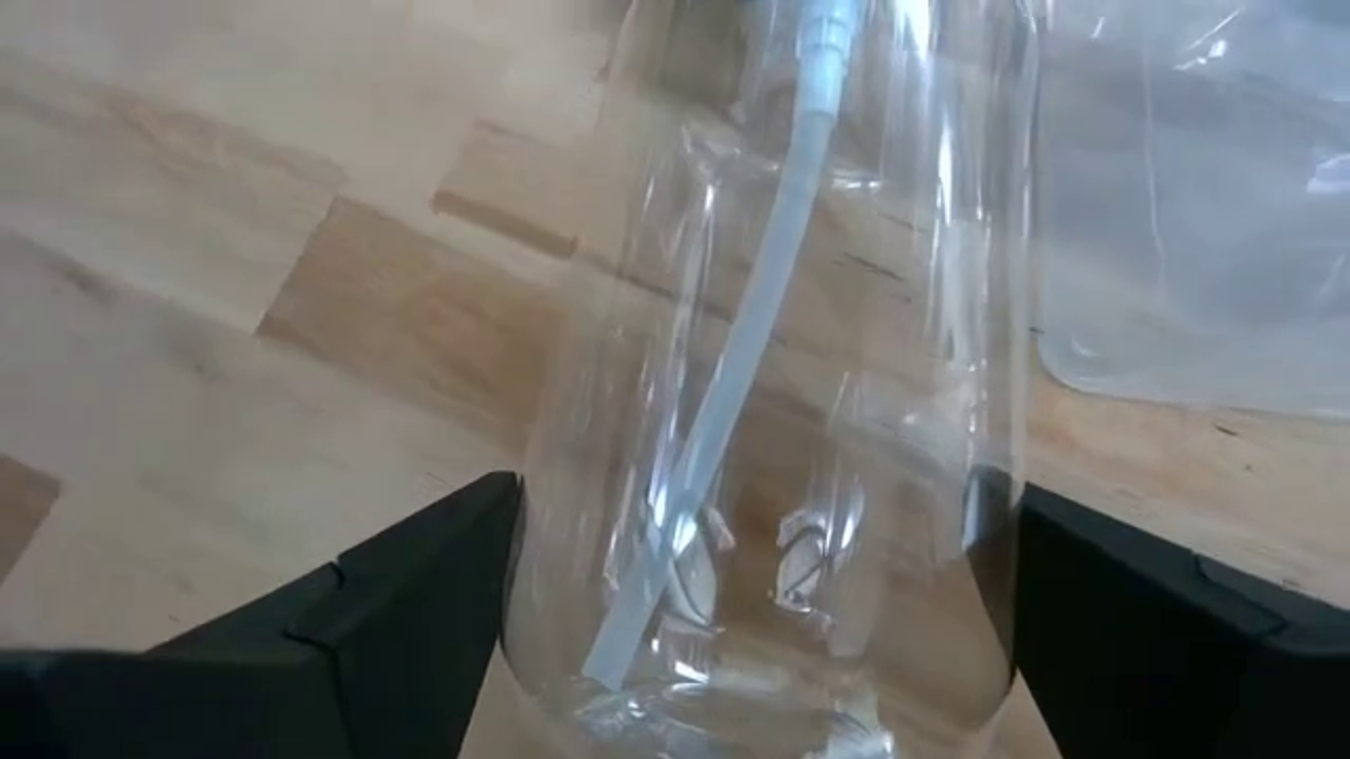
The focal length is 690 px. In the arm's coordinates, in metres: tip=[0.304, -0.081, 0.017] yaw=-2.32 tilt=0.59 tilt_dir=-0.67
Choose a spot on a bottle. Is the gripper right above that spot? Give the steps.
Bottle: at (762, 599)
Spot straight below the gripper: (748, 503)
Offset right in the image ≈ 0.003 m
Offset up in the image ≈ -0.019 m
Image right, in the arm's axes = (cos(yaw), sin(yaw)) = (cos(-2.32), sin(-2.32)) = (-0.681, -0.732)
Image up, in the arm's axes = (-sin(yaw), cos(yaw)) = (0.732, -0.681)
Move = offset right * image right + offset up * image up = 0.003 * (-0.681, -0.732) + (-0.019) * (0.732, -0.681) = (-0.016, 0.011) m
Target = tip + move = (0.304, -0.081) + (-0.016, 0.011) = (0.288, -0.070) m
Distance to move = sqrt((-0.016)^2 + 0.011^2) = 0.019 m
Lined up (within 0.02 m)? 0.019 < 0.02, so yes
